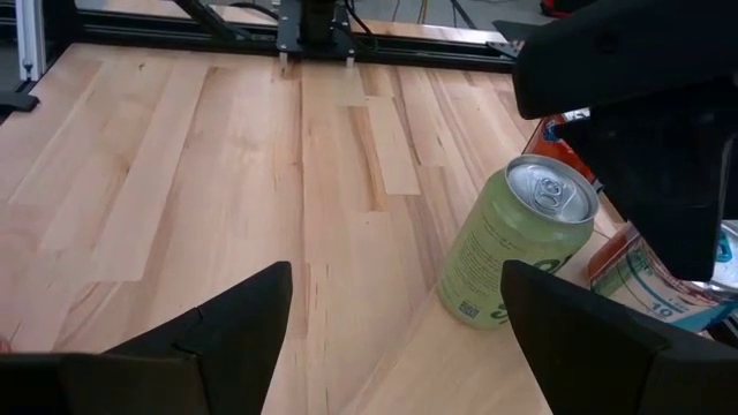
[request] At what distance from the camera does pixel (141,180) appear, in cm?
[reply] ~39.2 centimeters
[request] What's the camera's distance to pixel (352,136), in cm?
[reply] ~49.5 centimeters
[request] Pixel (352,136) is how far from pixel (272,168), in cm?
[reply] ~12.0 centimeters
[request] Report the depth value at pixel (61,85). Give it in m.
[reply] ~0.480 meters
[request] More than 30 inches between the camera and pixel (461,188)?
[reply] no
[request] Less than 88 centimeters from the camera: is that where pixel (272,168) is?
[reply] yes
